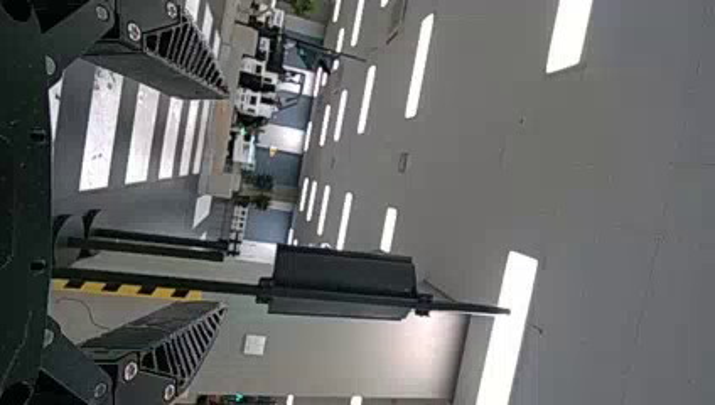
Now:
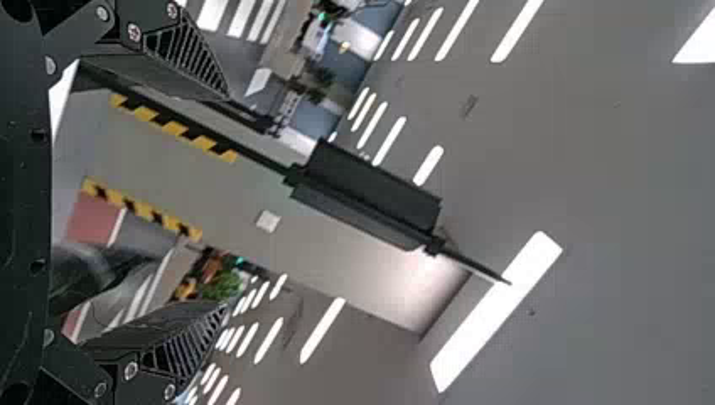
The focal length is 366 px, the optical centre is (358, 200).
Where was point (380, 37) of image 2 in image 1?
[302, 131]
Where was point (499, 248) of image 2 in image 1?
[485, 281]
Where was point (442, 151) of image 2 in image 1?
[395, 211]
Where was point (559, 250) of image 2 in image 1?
[535, 262]
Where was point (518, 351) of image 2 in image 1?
[546, 376]
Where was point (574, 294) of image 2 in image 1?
[567, 298]
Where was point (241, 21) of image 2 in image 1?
[169, 161]
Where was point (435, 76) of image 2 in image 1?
[364, 147]
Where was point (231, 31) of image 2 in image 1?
[162, 174]
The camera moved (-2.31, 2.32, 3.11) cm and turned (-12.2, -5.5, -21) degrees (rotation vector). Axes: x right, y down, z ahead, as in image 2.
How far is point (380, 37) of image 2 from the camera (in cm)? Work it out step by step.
In image 1: (302, 131)
Lens distortion: small
Corrected for the turn = (302, 131) rotated by (12.2, 5.5, 21) degrees = (379, 38)
Disparity in x = 379 - 380 = -1 px, too small to triangulate
Depth by eye ~ 1227.5 cm
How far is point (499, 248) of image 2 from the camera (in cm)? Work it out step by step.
In image 1: (485, 281)
Lens distortion: small
Corrected for the turn = (485, 281) rotated by (12.2, 5.5, 21) degrees = (496, 251)
Disparity in x = 496 - 499 = -3 px, too small to triangulate
Depth by eye ~ 261.5 cm
